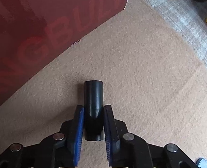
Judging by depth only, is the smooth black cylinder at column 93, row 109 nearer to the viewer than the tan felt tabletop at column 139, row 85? Yes.
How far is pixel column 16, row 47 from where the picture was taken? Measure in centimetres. 8.1 centimetres.
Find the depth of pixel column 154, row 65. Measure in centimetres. Maybe 14.5 centimetres.
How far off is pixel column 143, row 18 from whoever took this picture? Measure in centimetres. 15.8 centimetres.
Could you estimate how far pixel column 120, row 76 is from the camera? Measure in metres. Maybe 0.139 metres.
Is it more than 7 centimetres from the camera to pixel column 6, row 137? Yes.
